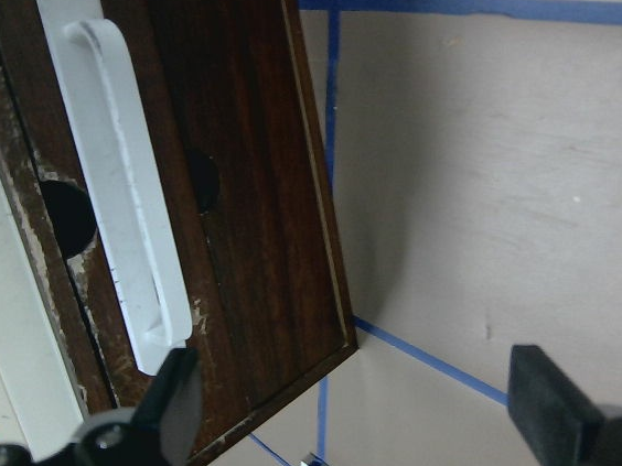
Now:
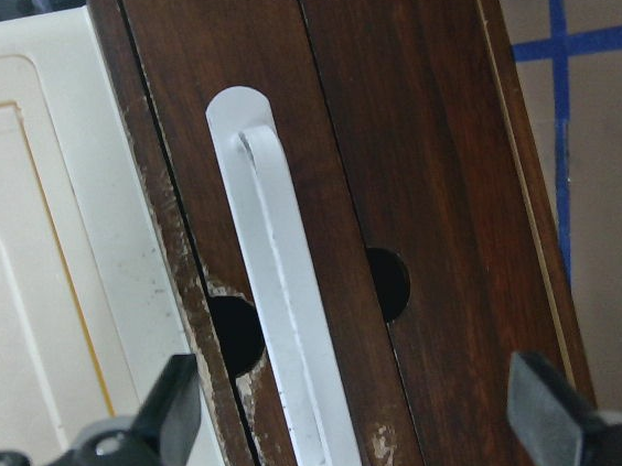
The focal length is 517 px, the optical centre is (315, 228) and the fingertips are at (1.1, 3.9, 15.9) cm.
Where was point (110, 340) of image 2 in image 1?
out of view
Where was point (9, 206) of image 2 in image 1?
out of view
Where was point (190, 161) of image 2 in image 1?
[19, 44]
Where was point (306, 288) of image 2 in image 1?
[148, 169]
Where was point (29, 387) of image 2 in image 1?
out of view
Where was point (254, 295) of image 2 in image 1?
[86, 181]
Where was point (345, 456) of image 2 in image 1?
[180, 311]
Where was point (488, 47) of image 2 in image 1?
out of view
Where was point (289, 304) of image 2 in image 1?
[133, 182]
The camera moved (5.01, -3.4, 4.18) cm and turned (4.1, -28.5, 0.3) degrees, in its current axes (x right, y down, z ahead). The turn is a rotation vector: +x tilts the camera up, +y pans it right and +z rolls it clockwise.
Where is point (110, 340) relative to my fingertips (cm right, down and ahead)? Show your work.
In image 1: out of view, so can't triangulate
Depth by eye ≈ 22.6 cm
Right of the camera = (x − centre x) × depth ÷ focal length = (110 − 315) × 22.6 ÷ 517 = -9.0 cm
Down from the camera = (y − centre y) × depth ÷ focal length = (340 − 228) × 22.6 ÷ 517 = 4.9 cm
Offset = (right, down, depth) − fingertips = (-9.0, 4.9, 22.6) − (1.1, 3.9, 15.9) = (-10.1, 1.0, 6.7) cm
Would the fingertips close on that exact spot? no
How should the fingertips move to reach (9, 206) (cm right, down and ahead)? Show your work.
In image 1: out of view, so can't triangulate
Depth by eye ≈ 21.5 cm
Right of the camera = (x − centre x) × depth ÷ focal length = (9 − 315) × 21.5 ÷ 517 = -12.7 cm
Down from the camera = (y − centre y) × depth ÷ focal length = (206 − 228) × 21.5 ÷ 517 = -0.9 cm
Offset = (right, down, depth) − fingertips = (-12.7, -0.9, 21.5) − (1.1, 3.9, 15.9) = (-13.8, -4.8, 5.6) cm
Would the fingertips close on that exact spot? no
